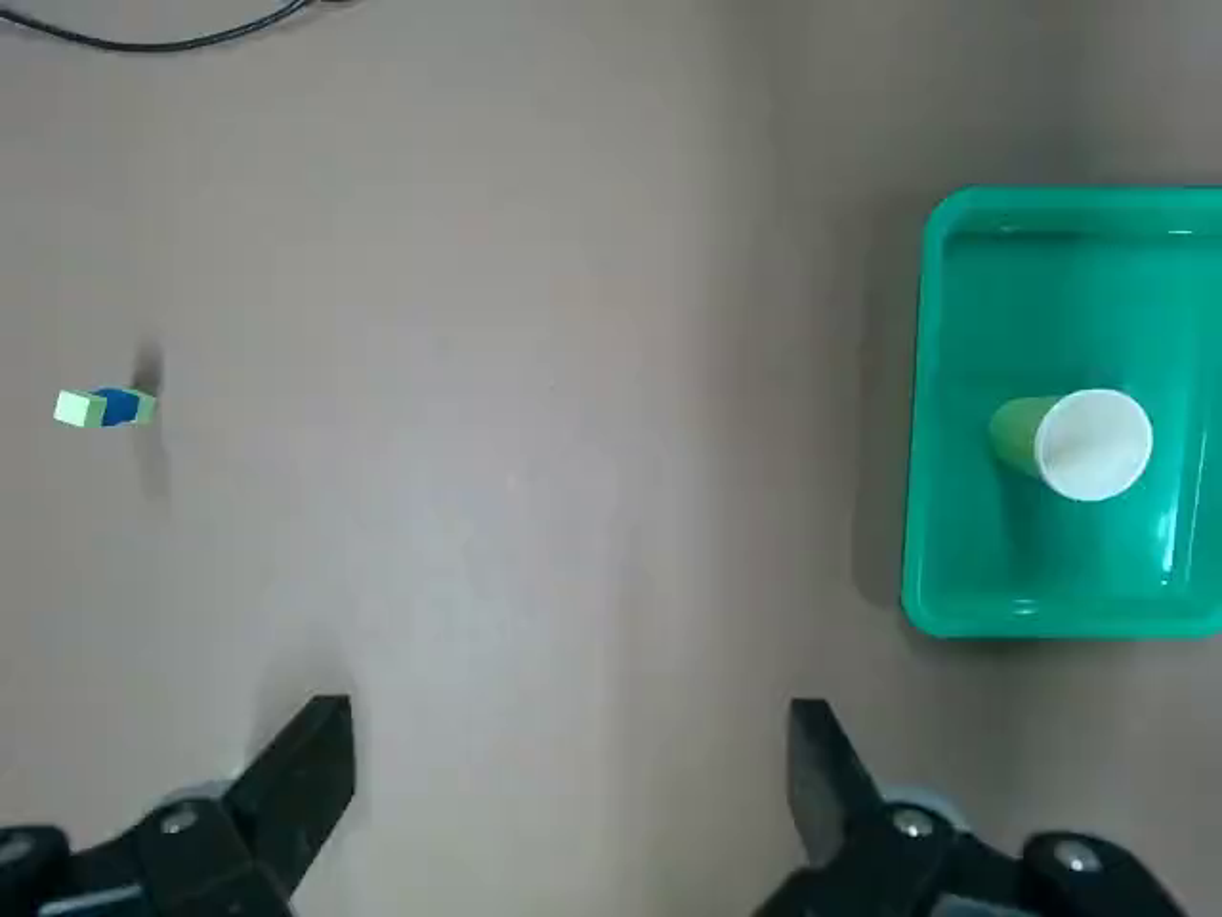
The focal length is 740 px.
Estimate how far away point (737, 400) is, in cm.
57.1
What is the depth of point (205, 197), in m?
0.56
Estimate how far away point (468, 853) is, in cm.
62.5
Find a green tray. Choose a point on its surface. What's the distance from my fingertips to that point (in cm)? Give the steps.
Where the fingertips would meet: at (575, 709), depth ≈ 15.6 cm
Green tray: at (1058, 291), depth ≈ 55.6 cm
Ahead = object depth - fingertip depth = 55.6 - 15.6 = 40.0 cm
Right of the fingertips ≈ 34.4 cm
Down from the fingertips ≈ -18.5 cm
Straight-line distance = √(ahead² + right² + down²) = √(40.0² + 34.4² + (-18.5)²) = 55.9 cm
